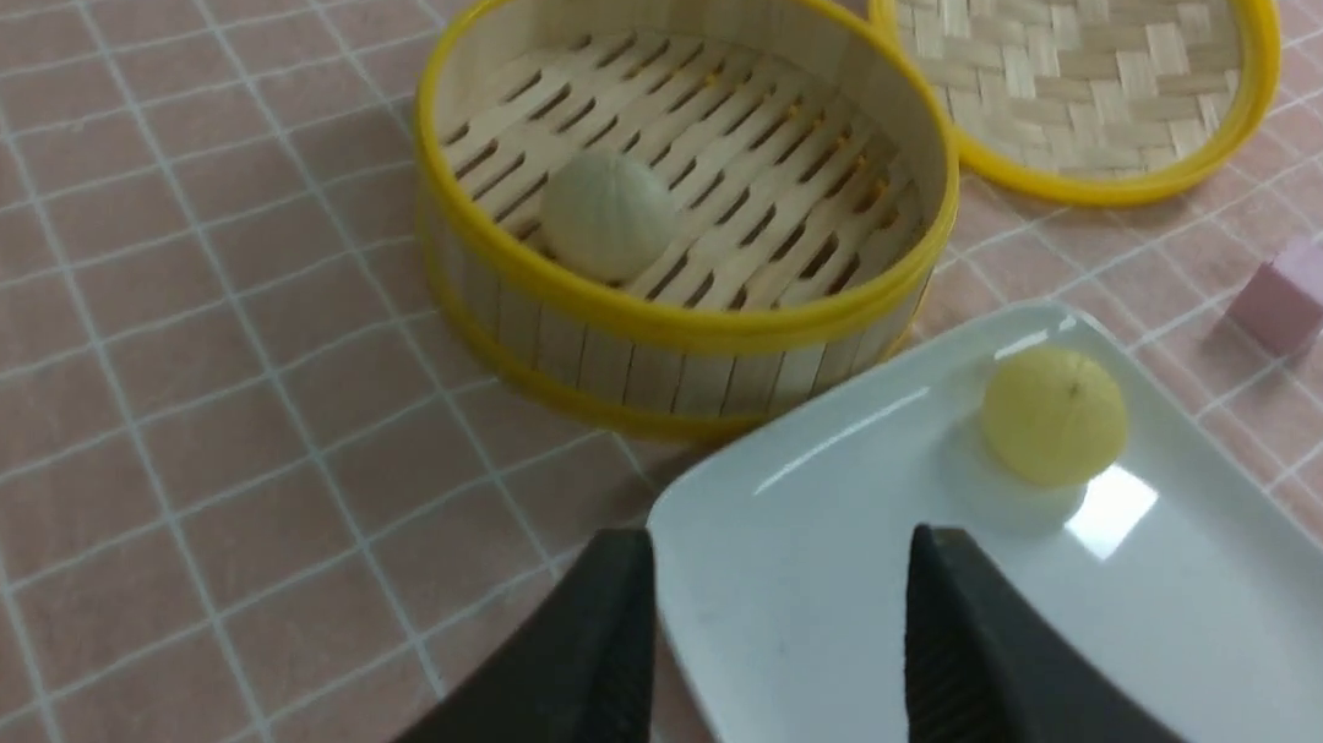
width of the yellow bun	53 mm
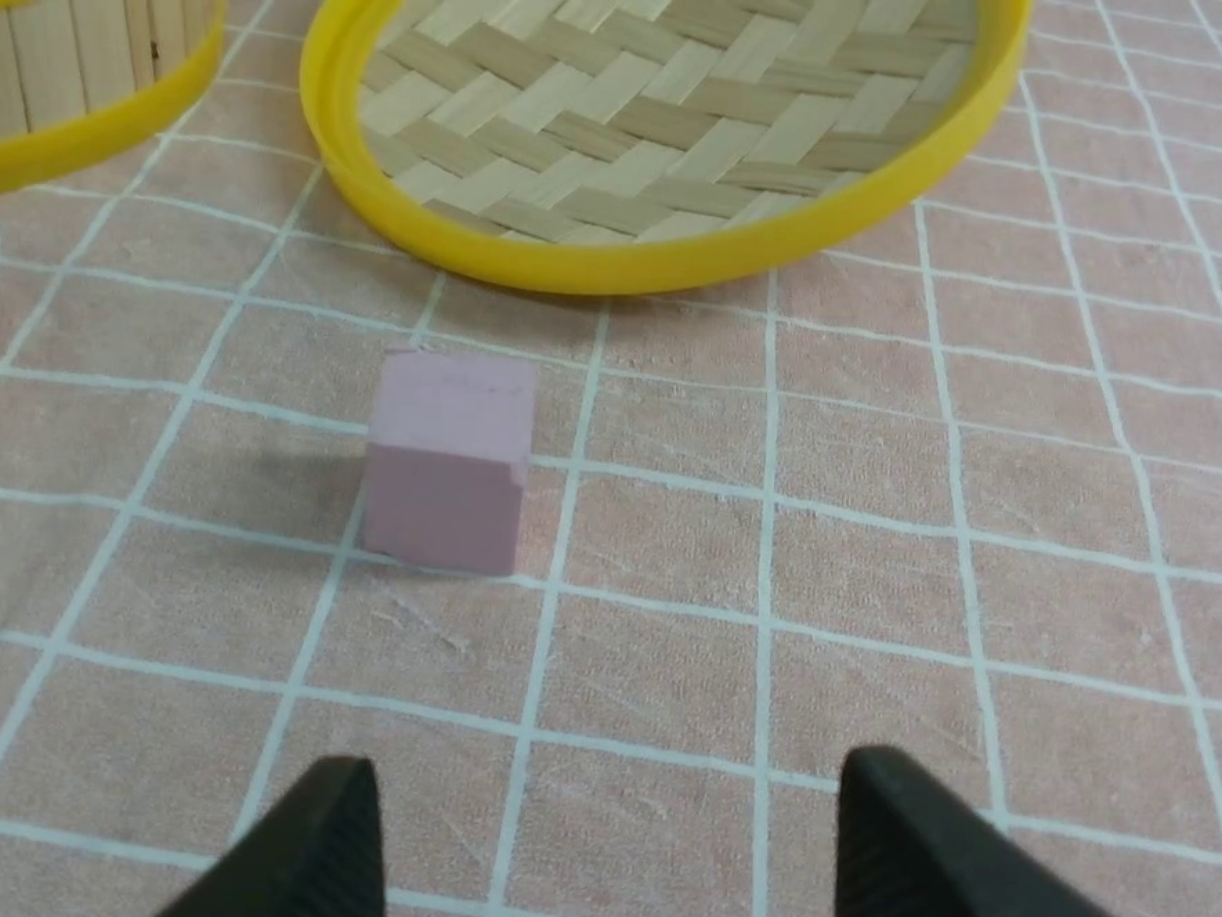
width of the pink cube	34 mm
